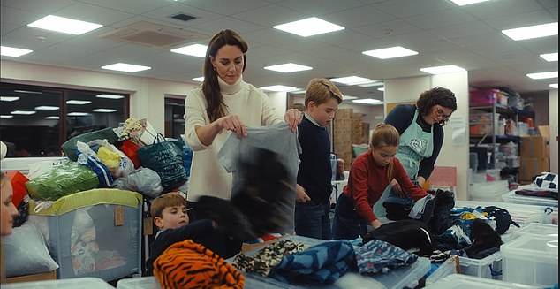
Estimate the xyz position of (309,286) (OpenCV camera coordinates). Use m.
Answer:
(0.07, 0.33, 1.05)

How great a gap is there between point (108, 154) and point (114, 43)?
10.2 feet

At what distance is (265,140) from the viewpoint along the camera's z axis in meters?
1.30

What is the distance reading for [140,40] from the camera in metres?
5.09

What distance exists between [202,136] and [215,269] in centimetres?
41

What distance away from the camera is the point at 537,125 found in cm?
1049

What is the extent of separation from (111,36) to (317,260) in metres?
4.65

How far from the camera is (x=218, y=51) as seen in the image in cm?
135

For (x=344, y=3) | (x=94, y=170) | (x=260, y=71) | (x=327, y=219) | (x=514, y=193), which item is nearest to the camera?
(x=327, y=219)

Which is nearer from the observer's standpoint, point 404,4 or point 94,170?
point 94,170

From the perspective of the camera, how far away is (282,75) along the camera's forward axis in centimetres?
761

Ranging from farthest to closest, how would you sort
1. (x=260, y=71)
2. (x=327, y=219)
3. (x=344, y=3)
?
(x=260, y=71) > (x=344, y=3) > (x=327, y=219)

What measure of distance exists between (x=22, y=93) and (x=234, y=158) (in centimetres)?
714

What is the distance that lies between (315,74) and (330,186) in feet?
19.4

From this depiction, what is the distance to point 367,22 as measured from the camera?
14.9 ft

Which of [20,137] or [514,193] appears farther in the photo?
[20,137]

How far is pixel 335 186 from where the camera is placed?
4637 mm

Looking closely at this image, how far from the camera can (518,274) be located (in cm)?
127

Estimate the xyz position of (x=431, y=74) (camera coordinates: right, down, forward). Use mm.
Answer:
(2538, -1169, 7668)

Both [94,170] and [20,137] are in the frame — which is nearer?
[94,170]

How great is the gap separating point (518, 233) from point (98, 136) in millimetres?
2456

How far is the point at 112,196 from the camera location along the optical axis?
8.42 feet

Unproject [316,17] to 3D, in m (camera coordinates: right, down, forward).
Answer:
(0.35, -1.21, 4.34)
